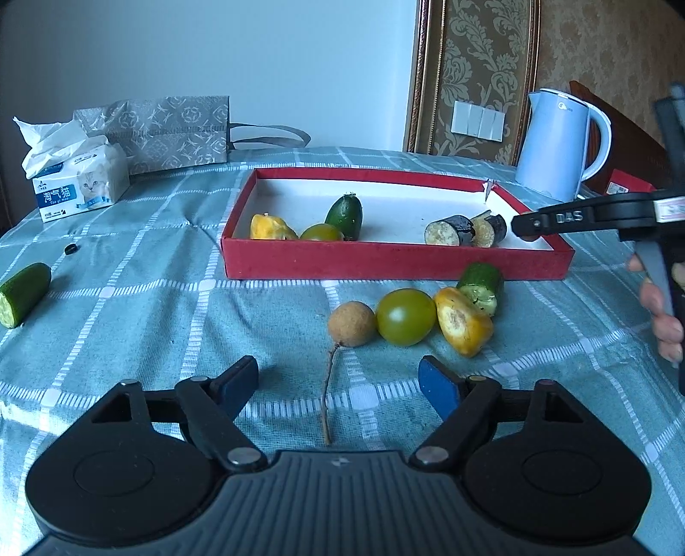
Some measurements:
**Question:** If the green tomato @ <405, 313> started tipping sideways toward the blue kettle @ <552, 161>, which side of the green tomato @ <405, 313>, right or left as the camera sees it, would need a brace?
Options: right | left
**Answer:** right

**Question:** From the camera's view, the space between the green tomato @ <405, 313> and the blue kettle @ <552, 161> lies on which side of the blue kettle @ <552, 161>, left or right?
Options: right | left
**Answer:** left

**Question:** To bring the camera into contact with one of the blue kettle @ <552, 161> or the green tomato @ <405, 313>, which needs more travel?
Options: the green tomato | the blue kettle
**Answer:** the blue kettle

